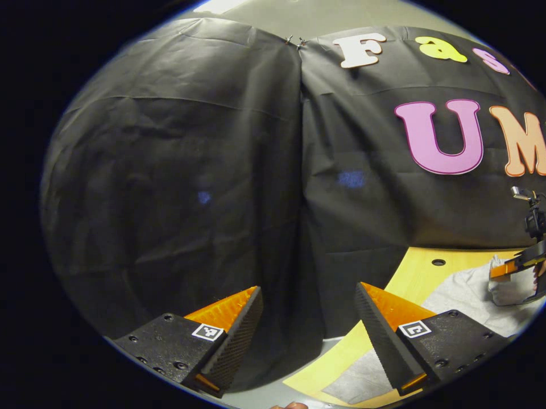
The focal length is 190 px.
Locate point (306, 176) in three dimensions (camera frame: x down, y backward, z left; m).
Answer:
(-0.125, -0.692, -0.127)

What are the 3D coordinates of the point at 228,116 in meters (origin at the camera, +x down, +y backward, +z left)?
(-0.245, -0.395, 0.120)

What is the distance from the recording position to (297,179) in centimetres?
64.9

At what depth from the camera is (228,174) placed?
404 millimetres

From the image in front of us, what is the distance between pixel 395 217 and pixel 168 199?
2.358 feet

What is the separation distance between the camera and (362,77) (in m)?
0.512

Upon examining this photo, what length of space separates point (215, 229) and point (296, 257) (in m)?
0.365

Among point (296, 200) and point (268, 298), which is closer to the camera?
point (268, 298)

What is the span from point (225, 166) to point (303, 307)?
0.690 metres

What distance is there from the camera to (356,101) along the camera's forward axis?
1.830 ft

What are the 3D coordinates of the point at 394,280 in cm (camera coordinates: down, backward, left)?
(25.6, -39.9, -34.2)

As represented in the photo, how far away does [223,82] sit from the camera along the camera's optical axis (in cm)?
37.0

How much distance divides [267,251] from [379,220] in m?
0.449

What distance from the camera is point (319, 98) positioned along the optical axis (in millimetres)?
629

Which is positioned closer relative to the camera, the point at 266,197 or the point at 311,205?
the point at 266,197

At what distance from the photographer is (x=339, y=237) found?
680 millimetres

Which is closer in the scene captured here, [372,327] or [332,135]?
[372,327]

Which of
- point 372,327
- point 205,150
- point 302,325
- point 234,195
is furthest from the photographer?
point 302,325

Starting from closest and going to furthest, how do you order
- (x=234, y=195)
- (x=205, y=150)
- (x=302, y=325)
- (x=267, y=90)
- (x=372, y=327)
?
(x=372, y=327) < (x=205, y=150) < (x=234, y=195) < (x=267, y=90) < (x=302, y=325)

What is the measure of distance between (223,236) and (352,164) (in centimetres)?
53.2

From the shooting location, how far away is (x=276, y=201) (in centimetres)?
53.9

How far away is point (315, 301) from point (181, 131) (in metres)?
0.887

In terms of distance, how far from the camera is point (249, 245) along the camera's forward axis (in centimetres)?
44.4
